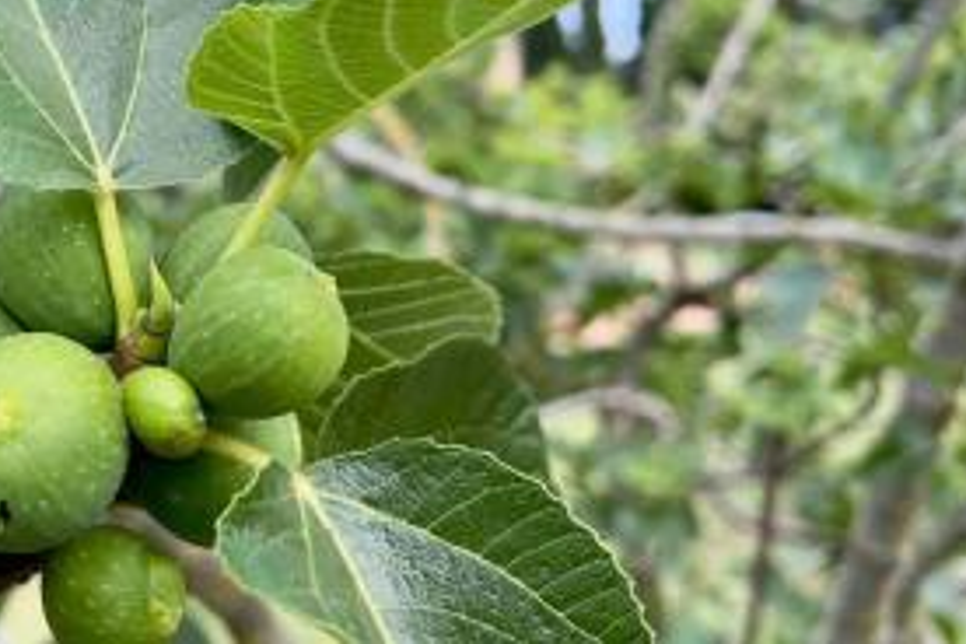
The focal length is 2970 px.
Question: how far apart the twig located at x=645, y=222 and the unripe fig located at x=26, y=442
Use inches. Answer in a sentence.
Answer: They're about 32.6 inches apart.

Question: depth of the unripe fig located at x=26, y=442
Use inches. Answer in a sentence.
Answer: That's 17.2 inches.

Question: please estimate depth for the twig located at x=645, y=222
Use inches. Tell me briefly.
Answer: Estimated at 48.8 inches.

